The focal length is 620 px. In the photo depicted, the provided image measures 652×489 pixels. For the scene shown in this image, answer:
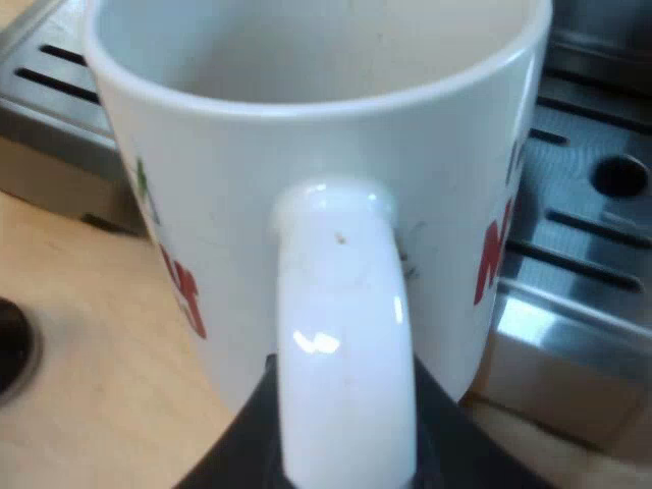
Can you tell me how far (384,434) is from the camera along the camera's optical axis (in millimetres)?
73

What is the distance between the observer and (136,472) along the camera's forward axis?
22.9 centimetres

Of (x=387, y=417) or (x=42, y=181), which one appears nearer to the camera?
(x=387, y=417)

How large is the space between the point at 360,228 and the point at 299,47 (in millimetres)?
87

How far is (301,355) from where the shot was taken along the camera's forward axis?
0.076 metres

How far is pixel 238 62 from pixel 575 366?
0.129m

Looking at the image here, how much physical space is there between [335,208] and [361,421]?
33 mm

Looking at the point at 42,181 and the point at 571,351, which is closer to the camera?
the point at 571,351

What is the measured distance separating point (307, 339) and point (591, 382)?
0.465 feet

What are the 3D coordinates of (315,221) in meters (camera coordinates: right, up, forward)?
(-0.003, 0.005, 0.090)

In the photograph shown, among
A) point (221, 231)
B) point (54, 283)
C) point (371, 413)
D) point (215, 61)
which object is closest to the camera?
point (371, 413)

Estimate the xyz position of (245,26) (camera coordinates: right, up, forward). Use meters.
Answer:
(-0.022, 0.055, 0.151)

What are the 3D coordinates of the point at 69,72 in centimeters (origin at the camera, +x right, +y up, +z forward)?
(-11.0, 7.6, 25.9)

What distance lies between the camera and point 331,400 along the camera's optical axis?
0.241 ft

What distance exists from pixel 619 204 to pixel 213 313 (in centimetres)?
14.2

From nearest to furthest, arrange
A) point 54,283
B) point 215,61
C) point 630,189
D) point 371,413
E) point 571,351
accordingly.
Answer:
point 371,413, point 215,61, point 571,351, point 630,189, point 54,283

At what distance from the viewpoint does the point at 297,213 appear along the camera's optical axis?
94mm

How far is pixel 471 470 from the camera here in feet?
0.235

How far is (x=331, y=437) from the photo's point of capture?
0.072 meters

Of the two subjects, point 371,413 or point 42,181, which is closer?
point 371,413

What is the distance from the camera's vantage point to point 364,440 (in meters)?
0.072

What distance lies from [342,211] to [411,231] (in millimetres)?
23

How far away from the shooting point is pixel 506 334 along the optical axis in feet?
0.619
